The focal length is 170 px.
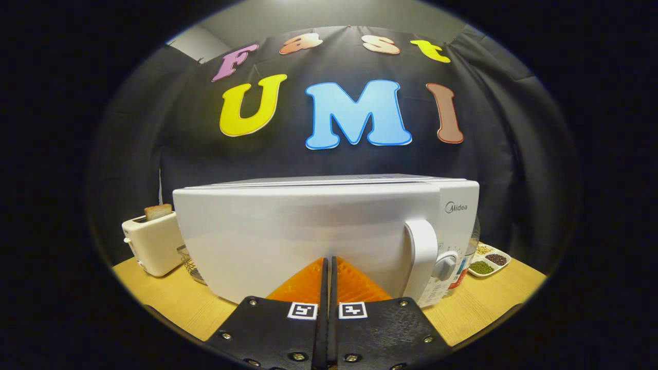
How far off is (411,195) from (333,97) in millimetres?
520

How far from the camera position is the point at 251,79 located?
1.654 ft

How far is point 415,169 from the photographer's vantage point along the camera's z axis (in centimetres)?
50.5

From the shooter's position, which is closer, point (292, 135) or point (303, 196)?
point (303, 196)

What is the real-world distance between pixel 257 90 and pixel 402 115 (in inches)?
22.12

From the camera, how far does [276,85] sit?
0.499 meters

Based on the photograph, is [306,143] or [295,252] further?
[306,143]

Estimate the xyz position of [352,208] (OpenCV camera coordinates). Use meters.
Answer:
(0.015, 0.016, 0.135)

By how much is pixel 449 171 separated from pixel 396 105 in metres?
0.326

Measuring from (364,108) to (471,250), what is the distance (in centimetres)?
53.2

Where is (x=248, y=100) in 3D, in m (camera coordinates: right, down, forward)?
(-0.337, -0.410, 0.508)

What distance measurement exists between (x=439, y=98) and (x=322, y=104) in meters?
0.461

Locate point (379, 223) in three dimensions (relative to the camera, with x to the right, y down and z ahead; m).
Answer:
(0.038, 0.030, 0.136)

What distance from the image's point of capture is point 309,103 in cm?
49.9

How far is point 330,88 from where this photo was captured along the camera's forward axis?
48.6 cm

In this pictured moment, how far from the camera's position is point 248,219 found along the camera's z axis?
144mm

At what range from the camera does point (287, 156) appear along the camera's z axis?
524 millimetres

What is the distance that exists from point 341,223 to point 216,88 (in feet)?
3.039

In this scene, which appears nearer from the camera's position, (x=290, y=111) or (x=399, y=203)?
(x=399, y=203)

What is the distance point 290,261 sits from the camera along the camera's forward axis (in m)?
0.148

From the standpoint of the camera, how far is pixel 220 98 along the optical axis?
1.674 ft
